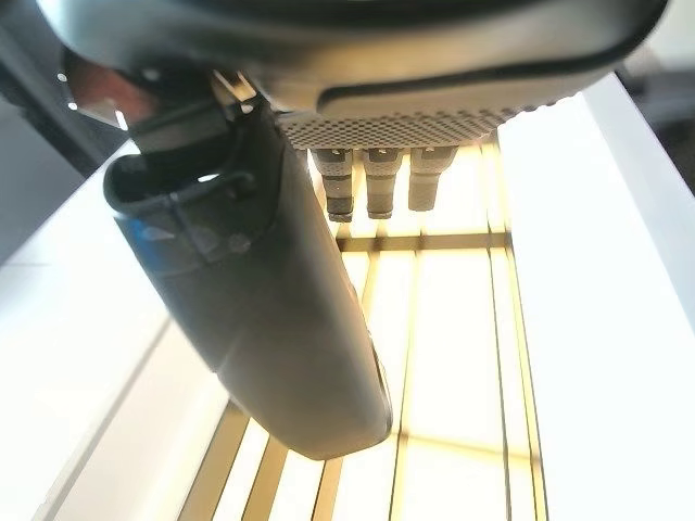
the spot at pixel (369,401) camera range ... 9.2 centimetres
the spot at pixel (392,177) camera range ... 15.6 centimetres
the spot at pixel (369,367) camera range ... 8.9 centimetres
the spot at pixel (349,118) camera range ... 6.4 centimetres
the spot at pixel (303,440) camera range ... 9.3 centimetres
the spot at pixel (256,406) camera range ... 7.9 centimetres
